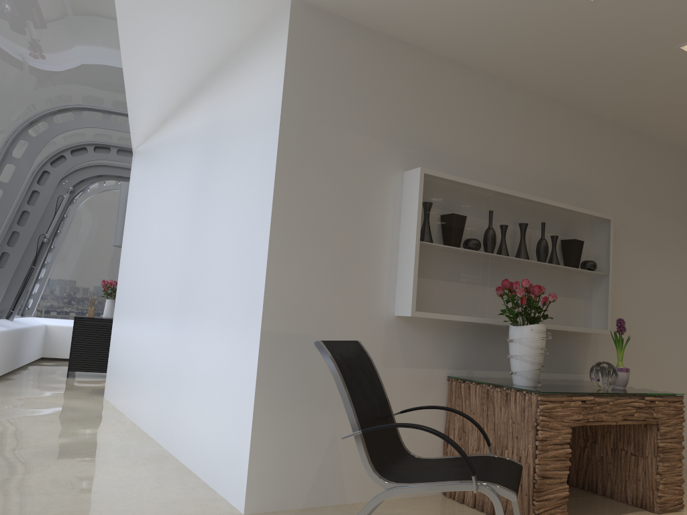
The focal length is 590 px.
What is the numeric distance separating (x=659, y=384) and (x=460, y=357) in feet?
7.54

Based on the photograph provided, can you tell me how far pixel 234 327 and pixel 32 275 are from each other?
6747 millimetres

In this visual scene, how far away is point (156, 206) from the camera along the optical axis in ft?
18.8

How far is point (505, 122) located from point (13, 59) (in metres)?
4.16

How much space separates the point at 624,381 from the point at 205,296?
2.91 meters

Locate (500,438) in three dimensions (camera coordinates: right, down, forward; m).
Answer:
(0.91, 1.05, 3.44)

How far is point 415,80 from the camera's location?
12.8 feet

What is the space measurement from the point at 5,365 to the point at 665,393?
7.56 m

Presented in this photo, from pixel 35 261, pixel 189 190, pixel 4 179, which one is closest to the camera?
pixel 189 190

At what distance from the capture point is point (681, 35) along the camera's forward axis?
11.6 ft

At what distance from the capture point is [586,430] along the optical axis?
4266mm

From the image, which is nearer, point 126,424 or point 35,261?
point 126,424

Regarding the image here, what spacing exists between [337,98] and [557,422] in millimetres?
2261

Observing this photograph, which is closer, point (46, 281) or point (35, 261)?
point (35, 261)

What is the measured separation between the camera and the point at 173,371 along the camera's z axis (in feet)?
15.0

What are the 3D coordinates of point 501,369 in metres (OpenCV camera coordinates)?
(1.11, 0.79, 4.17)

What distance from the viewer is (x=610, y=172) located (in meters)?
4.94

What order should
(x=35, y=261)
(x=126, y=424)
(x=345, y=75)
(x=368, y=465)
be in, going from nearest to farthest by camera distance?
(x=368, y=465), (x=345, y=75), (x=126, y=424), (x=35, y=261)

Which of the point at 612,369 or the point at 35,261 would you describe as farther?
the point at 35,261

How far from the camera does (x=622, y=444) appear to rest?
4018 mm

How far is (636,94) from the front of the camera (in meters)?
4.42

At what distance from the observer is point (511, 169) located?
4.33 metres

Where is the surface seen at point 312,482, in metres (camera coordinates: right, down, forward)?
(-0.18, 1.27, 3.36)
